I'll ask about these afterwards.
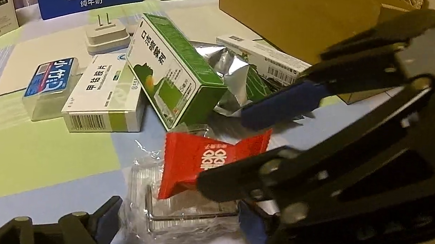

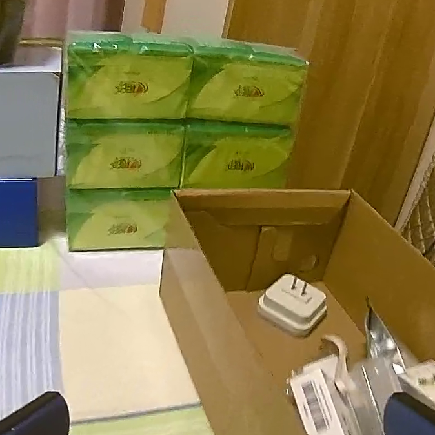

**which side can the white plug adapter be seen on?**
right

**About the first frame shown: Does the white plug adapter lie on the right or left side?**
left

